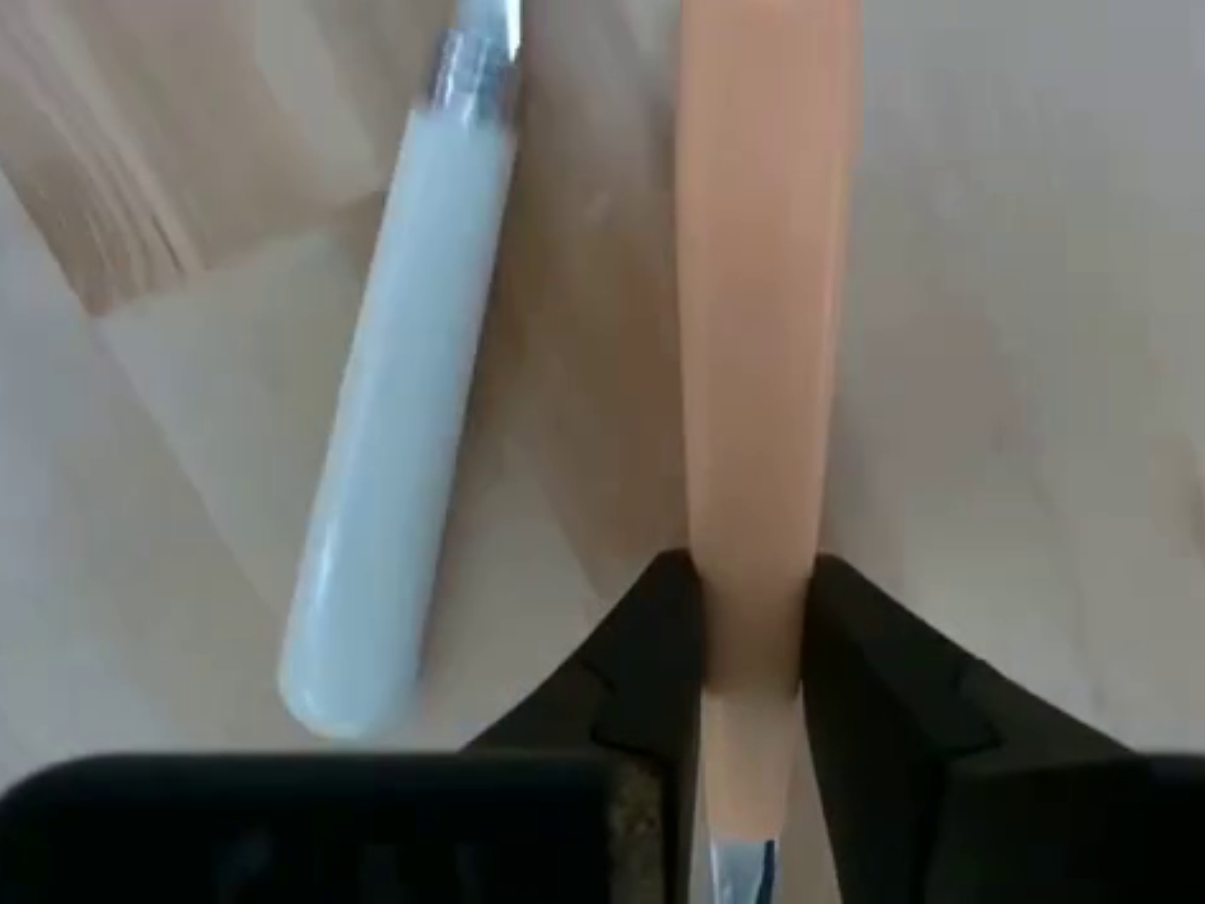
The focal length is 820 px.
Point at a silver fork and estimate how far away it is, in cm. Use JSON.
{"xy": [393, 398], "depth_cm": 10.7}
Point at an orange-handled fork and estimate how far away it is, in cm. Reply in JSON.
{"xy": [755, 322], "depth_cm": 8.9}
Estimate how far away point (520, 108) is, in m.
0.107
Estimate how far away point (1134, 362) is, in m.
0.118
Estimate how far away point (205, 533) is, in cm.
11.7
